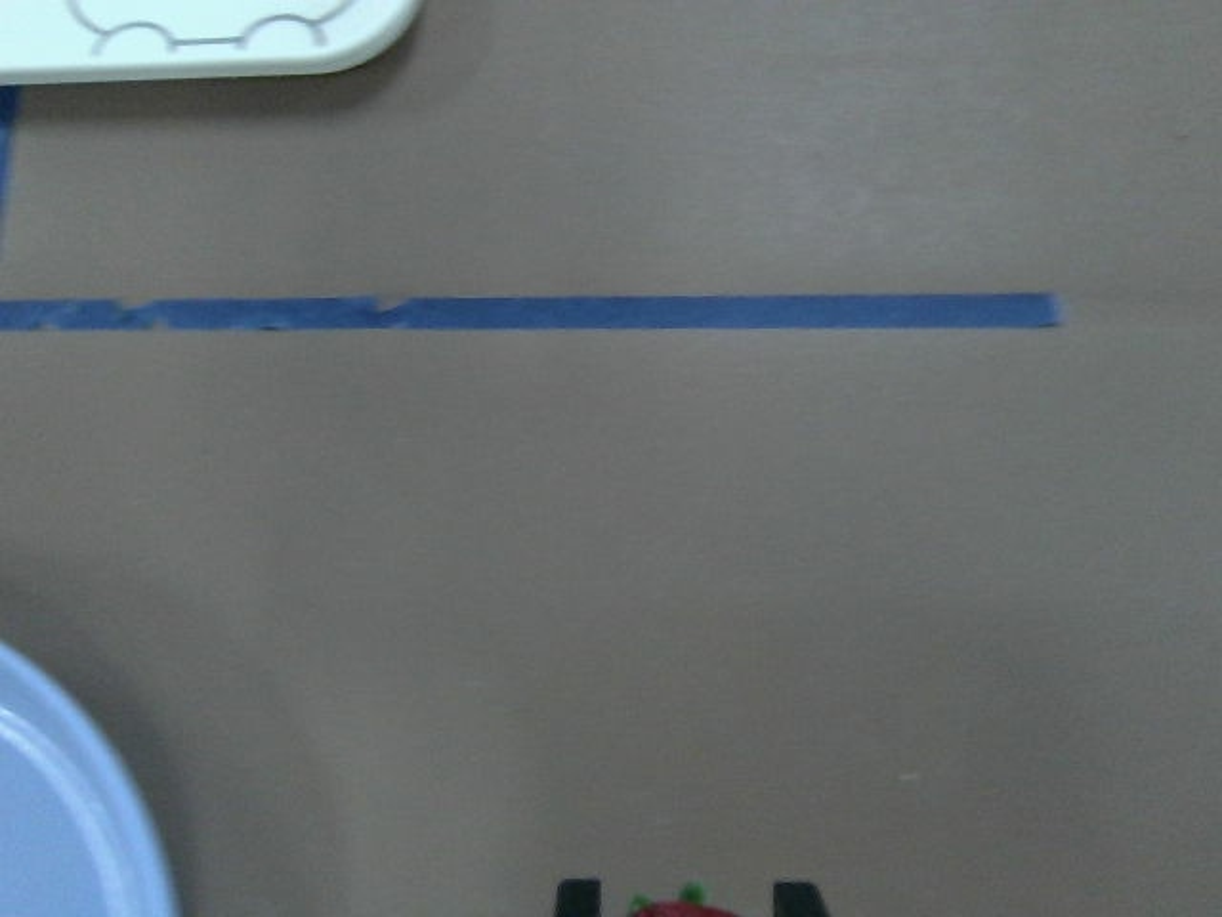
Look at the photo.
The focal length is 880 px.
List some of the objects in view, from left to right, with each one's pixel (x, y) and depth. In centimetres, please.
1. blue tape strip: [8, 94]; 29.2 cm
2. blue plate: [79, 839]; 24.2 cm
3. blue tape strip: [896, 310]; 25.0 cm

